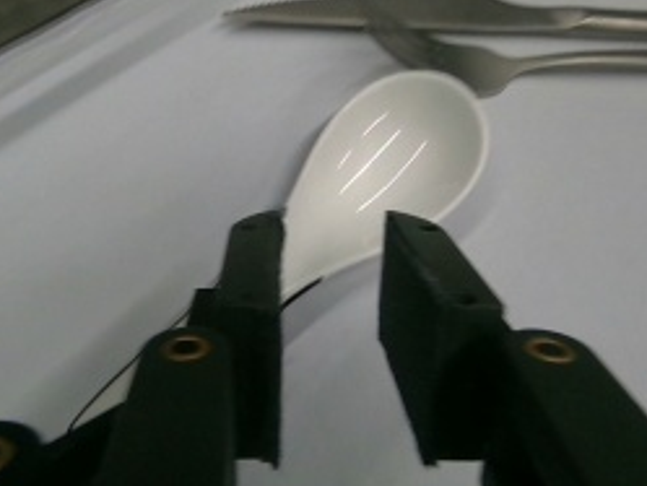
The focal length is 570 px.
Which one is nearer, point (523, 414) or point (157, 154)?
point (523, 414)

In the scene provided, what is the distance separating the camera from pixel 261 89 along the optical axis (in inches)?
7.08

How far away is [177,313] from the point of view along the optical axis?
0.145 meters

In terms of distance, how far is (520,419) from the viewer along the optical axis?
65 millimetres

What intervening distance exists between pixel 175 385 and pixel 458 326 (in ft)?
0.122

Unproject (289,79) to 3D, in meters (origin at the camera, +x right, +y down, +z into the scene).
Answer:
(-0.011, -0.054, 0.184)

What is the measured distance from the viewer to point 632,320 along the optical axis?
164 mm

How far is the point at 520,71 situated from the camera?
19.7 cm

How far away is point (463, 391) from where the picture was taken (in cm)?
7.9

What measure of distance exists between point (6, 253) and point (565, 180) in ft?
0.544

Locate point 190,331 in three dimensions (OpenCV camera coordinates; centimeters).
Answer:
(-1.7, 1.1, 7.3)

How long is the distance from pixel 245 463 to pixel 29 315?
2.59 inches

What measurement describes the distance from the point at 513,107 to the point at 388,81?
0.048m

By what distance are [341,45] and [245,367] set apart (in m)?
0.146

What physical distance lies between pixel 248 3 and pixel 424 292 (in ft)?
0.497

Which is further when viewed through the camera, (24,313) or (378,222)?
(378,222)

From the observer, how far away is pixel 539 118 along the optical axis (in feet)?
0.626

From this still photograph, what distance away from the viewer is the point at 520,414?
6.6 cm

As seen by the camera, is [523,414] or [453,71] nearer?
[523,414]

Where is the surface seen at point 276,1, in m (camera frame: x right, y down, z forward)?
(-0.017, -0.086, 0.198)

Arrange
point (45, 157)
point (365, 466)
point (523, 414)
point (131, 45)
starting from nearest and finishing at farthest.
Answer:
point (523, 414)
point (365, 466)
point (45, 157)
point (131, 45)

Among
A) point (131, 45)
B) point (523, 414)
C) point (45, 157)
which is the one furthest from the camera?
point (131, 45)

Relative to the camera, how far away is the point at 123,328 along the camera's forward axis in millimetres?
142
